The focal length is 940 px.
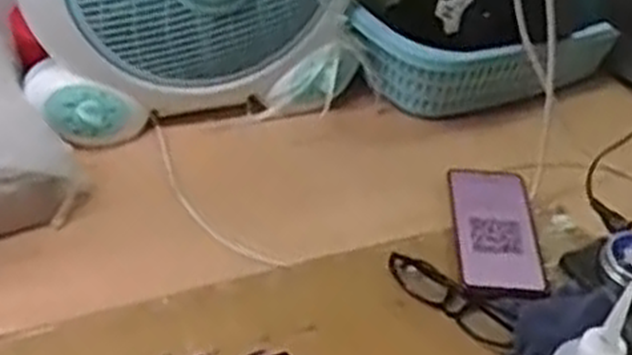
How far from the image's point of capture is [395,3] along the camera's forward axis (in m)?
1.018

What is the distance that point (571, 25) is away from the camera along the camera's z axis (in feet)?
3.336

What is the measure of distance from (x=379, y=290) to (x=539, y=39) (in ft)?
0.942

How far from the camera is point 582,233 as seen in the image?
922mm

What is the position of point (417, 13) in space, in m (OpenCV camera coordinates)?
(0.108, -0.176, 1.010)

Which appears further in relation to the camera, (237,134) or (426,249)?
(237,134)

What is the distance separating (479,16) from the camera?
102.9 cm

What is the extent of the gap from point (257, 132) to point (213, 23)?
6.41 inches

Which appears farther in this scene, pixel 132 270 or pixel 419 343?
pixel 132 270

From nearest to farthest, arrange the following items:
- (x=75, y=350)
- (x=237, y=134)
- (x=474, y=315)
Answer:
(x=75, y=350)
(x=474, y=315)
(x=237, y=134)

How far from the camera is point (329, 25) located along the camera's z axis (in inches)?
38.56

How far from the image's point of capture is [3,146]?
94.7cm

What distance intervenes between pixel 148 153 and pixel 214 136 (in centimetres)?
7.7

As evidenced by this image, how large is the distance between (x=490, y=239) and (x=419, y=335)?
0.432ft

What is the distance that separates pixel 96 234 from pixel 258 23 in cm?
26.2

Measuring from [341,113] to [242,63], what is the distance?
13.5 cm

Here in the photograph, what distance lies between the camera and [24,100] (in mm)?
922

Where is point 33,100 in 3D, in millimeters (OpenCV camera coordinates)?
(-280, -77, 929)

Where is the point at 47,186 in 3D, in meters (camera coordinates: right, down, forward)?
(-0.242, 0.008, 0.843)

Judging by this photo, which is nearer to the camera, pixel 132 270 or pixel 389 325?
pixel 389 325

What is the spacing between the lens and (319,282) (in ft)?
2.665

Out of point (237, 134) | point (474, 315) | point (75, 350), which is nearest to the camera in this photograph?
point (75, 350)

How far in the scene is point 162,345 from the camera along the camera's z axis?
2.453 feet
